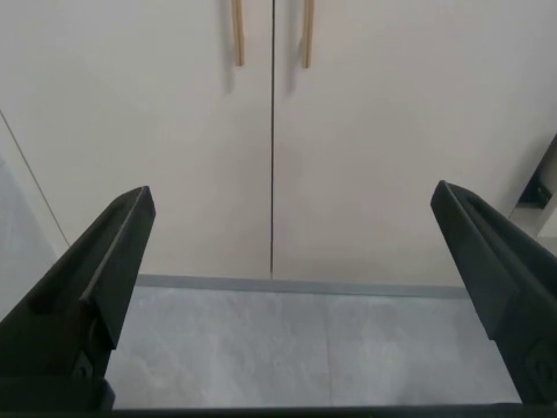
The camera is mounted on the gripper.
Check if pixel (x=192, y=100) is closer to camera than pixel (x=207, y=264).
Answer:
Yes
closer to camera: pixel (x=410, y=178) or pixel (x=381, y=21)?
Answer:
pixel (x=381, y=21)
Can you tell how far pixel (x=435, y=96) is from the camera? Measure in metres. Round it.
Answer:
0.48
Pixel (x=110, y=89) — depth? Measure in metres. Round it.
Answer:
0.48
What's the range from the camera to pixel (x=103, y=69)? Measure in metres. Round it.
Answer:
0.46
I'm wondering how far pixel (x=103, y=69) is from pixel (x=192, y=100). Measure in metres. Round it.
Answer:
0.11
